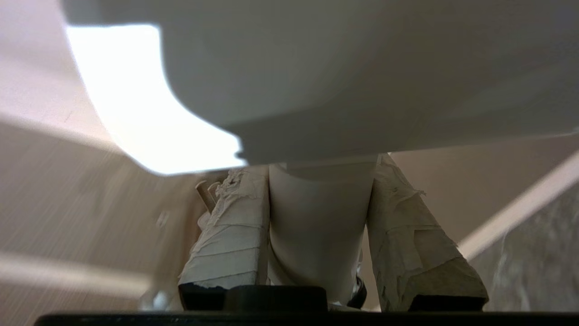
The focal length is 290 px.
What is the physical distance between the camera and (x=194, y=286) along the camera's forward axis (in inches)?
2.91

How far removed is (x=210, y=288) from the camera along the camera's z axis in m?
0.074

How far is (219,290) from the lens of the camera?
0.073m
